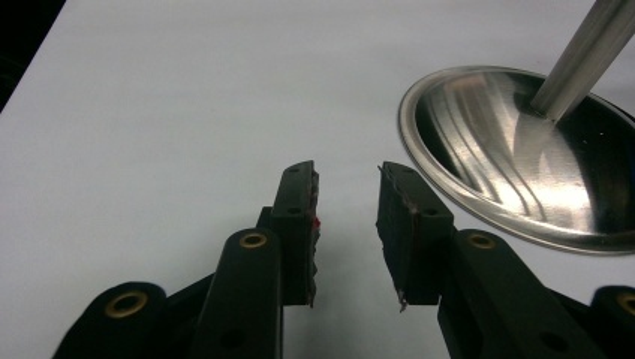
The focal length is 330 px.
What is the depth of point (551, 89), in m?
0.16
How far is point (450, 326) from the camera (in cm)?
6.7
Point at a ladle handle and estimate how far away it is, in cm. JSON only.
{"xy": [602, 35], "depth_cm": 13.5}
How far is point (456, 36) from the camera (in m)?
0.26
